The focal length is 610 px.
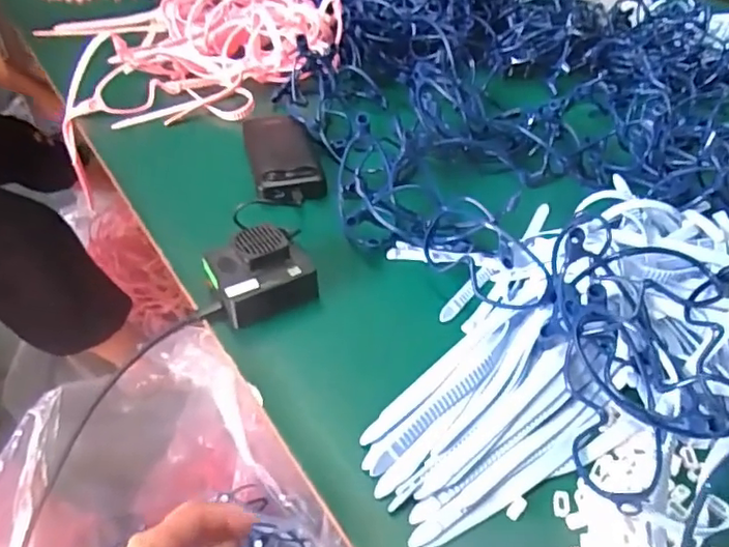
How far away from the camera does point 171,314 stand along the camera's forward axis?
152.3cm

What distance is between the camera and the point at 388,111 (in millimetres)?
809

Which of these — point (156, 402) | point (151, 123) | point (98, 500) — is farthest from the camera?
point (156, 402)

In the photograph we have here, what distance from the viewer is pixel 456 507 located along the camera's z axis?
0.394m

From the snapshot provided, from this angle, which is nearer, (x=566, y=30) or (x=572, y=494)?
(x=572, y=494)

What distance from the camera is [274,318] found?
0.528 m

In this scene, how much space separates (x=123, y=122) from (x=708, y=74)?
836mm

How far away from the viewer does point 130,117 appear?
2.628ft

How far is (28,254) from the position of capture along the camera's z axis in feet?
3.862

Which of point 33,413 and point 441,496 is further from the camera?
point 33,413

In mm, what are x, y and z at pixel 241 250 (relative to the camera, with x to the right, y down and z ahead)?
(-103, -21, 529)

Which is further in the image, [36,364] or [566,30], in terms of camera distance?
[36,364]

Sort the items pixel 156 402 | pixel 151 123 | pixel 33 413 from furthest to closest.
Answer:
1. pixel 156 402
2. pixel 151 123
3. pixel 33 413

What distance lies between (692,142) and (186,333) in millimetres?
814

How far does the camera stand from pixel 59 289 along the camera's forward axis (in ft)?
3.853

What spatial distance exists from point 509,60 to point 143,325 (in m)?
1.074

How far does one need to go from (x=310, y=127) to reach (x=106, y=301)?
680 mm

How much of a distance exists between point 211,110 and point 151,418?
0.755 m

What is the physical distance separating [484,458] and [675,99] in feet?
1.780

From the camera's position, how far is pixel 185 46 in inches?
33.96

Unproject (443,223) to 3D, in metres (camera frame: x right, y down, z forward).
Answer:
(0.079, -0.050, 0.588)

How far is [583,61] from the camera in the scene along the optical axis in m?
0.872

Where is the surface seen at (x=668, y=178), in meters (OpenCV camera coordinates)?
(0.333, -0.103, 0.628)
